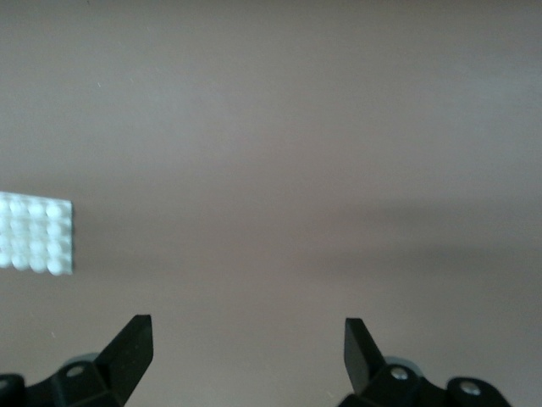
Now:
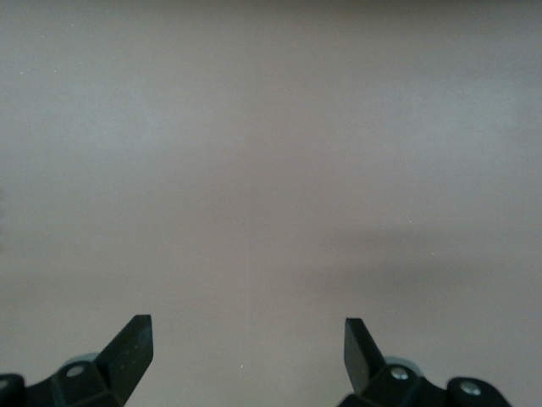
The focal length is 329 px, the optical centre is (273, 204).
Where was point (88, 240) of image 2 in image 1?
[165, 254]
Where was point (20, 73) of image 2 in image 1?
[95, 80]
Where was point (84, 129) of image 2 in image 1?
[159, 137]
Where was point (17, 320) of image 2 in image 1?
[99, 333]
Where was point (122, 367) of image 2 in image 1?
on the gripper
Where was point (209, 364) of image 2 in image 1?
[291, 386]
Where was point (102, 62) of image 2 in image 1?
[176, 63]
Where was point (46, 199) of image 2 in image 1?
[122, 212]
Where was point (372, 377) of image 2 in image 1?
on the gripper
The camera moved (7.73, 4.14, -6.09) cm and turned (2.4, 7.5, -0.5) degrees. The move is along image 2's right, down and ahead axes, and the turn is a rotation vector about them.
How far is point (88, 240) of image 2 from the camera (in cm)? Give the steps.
In image 1: (165, 254)
Lens distortion: small
Without the rotation = (165, 254) rotated by (-2.4, -7.5, 0.5) degrees = (113, 270)
Disparity in y = 270 - 240 = 30 px
Pixels from centre = 270 - 204 = 66 px
Depth = (focal length * move down - pixels from centre * move ahead) / disparity = (329 * 4.14 - 66 * (-6.09)) / 30 = (1362.06 - (-401.94)) / 30 = 1764 / 30 = 58.8 cm
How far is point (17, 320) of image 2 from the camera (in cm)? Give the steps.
In image 1: (99, 333)
Lens distortion: small
Without the rotation = (99, 333) rotated by (-2.4, -7.5, 0.5) degrees = (34, 359)
Disparity in y = 359 - 320 = 39 px
Pixels from centre = 359 - 204 = 155 px
Depth = (focal length * move down - pixels from centre * move ahead) / disparity = (329 * 4.14 - 155 * (-6.09)) / 39 = (1362.06 - (-943.95)) / 39 = 2306.01 / 39 = 59.1 cm
